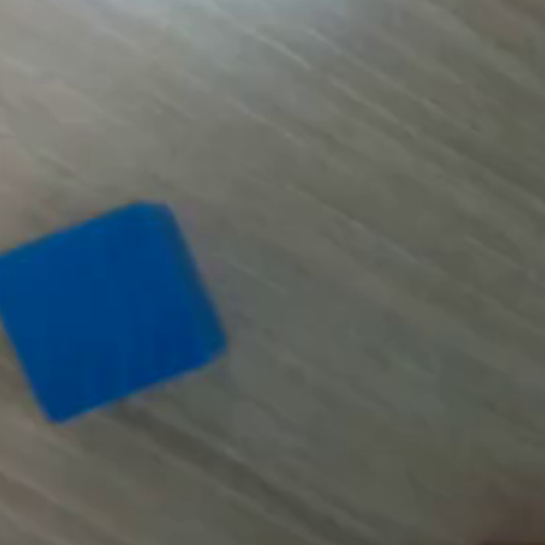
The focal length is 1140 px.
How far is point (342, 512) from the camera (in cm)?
19.4
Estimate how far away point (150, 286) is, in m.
0.163
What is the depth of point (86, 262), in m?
0.162
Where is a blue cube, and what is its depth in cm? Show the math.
Pixel: (109, 316)
Edges: (71, 228), (137, 389)
Size in the image = sqrt((137 - 71)^2 + (389 - 228)^2) = 174 px
Real size ≈ 2.4 cm
Distance from the camera = focal length * real size / size in the image = 1140 * 2.4 / 174 = 15.7 cm
